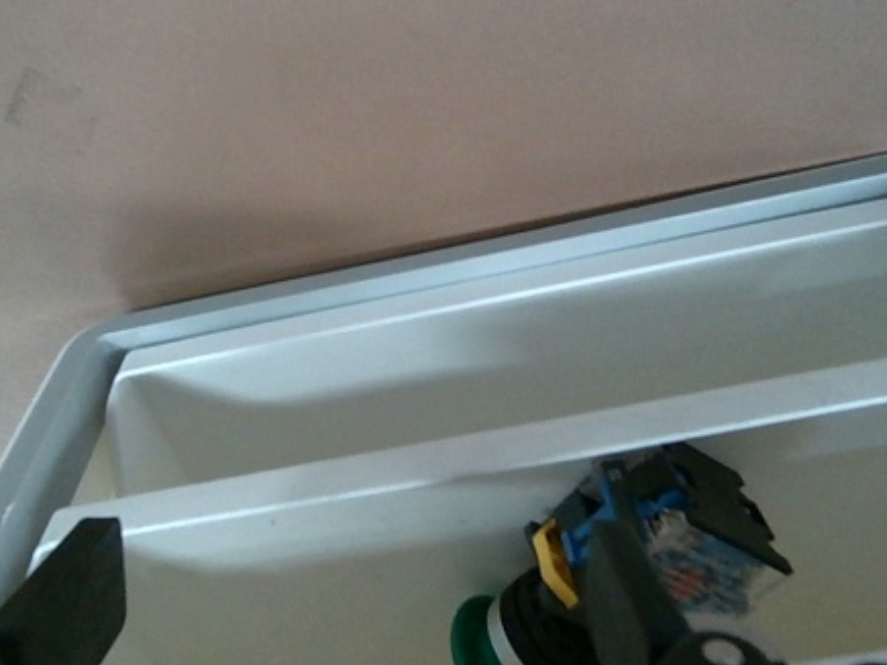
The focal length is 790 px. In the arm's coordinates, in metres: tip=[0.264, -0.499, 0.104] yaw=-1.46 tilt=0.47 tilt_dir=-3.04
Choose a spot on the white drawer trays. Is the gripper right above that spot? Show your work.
White drawer trays: pixel (361, 380)
Where the gripper would land: (361, 474)
Error right in the picture ≈ -0.004 m
Error up in the picture ≈ -0.025 m, ignoring height (the point only appears above the landing spot because of the viewpoint)
Picture right, in the arm's axes = (cos(yaw), sin(yaw)) = (cos(-1.46), sin(-1.46)) = (0.111, -0.994)
Picture up, in the arm's axes = (-sin(yaw), cos(yaw)) = (0.994, 0.111)
Move = error right · picture right + error up · picture up = -0.004 · (0.111, -0.994) + (-0.025) · (0.994, 0.111) = (-0.025, 0.001) m
Target = tip + move = (0.264, -0.499) + (-0.025, 0.001) = (0.239, -0.498) m
Distance to move = √((-0.025)² + 0.001²) = 0.025 m
Lined up (within 0.02 m)? 0.025 ≥ 0.02, so no
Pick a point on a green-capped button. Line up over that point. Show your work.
Green-capped button: pixel (512, 643)
Where the gripper would land: (361, 474)
Error right in the picture ≈ 0.035 m
Error up in the picture ≈ -0.037 m
Picture right, in the arm's axes = (cos(yaw), sin(yaw)) = (cos(-1.46), sin(-1.46)) = (0.111, -0.994)
Picture up, in the arm's axes = (-sin(yaw), cos(yaw)) = (0.994, 0.111)
Move = error right · picture right + error up · picture up = 0.035 · (0.111, -0.994) + (-0.037) · (0.994, 0.111) = (-0.033, -0.039) m
Target = tip + move = (0.264, -0.499) + (-0.033, -0.039) = (0.231, -0.538) m
Distance to move = √((-0.033)² + (-0.039)²) = 0.051 m
Lined up before moving (within 0.02 m)? 0.051 ≥ 0.02, so no
